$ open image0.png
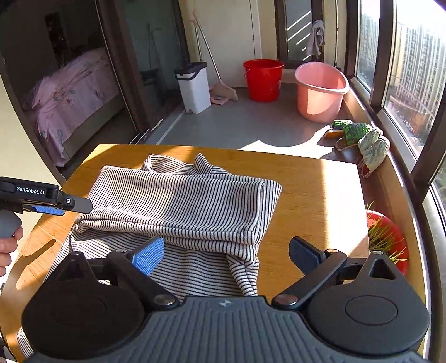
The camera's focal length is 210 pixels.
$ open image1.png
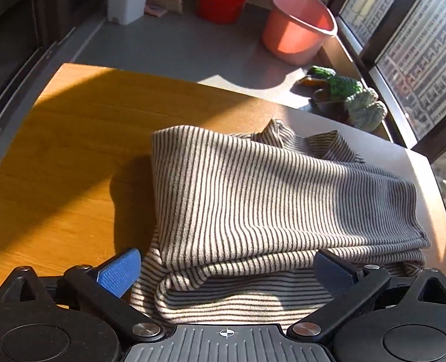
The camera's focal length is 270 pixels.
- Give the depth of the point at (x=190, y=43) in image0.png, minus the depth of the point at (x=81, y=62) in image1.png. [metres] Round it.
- 0.6m
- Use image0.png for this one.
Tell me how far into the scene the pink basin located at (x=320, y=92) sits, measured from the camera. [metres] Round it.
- 1.1m
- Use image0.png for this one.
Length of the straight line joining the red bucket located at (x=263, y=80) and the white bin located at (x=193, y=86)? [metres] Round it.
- 0.5m
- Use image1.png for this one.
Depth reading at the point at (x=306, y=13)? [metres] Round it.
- 1.4m
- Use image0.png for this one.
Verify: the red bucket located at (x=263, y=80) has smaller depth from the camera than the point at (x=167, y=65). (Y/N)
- Y
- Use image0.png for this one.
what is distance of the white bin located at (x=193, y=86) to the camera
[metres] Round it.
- 1.4m
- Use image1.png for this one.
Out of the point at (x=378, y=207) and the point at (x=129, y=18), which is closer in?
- the point at (x=378, y=207)
